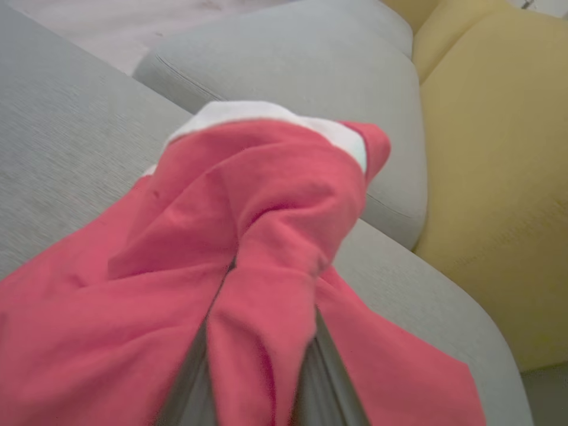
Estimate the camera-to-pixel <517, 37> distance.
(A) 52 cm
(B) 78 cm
B
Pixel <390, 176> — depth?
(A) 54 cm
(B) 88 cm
A
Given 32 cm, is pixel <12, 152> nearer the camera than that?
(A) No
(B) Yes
B
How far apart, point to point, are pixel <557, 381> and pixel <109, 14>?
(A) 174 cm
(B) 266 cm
A
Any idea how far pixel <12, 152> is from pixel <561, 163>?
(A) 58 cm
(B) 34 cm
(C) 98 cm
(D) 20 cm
A
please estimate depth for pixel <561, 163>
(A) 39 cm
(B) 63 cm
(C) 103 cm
A
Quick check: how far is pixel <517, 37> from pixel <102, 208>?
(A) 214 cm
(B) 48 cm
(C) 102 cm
C
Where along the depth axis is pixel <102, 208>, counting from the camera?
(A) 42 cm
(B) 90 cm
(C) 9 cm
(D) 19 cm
D
